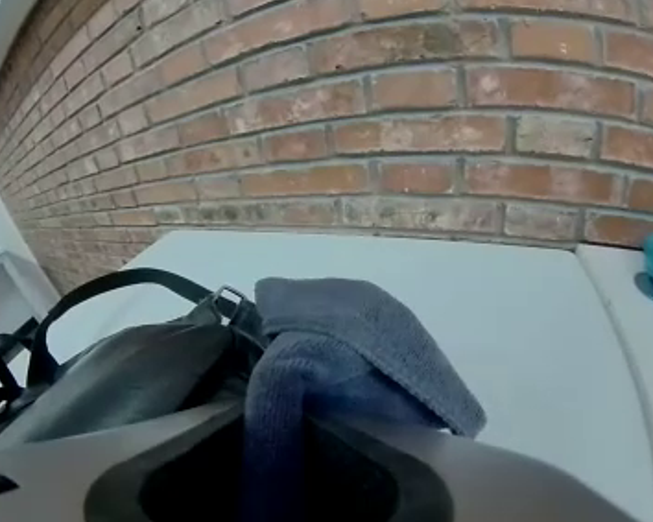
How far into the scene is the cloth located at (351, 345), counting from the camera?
It's roughly 10.6cm from the lens.
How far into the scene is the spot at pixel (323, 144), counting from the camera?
It's roughly 40.7cm from the lens.
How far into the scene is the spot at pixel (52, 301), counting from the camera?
It's roughly 151.2cm from the lens.
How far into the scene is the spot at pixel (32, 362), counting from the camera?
It's roughly 20.5cm from the lens.
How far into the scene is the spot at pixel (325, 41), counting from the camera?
It's roughly 32.1cm from the lens.
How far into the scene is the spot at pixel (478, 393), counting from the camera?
It's roughly 22.2cm from the lens.
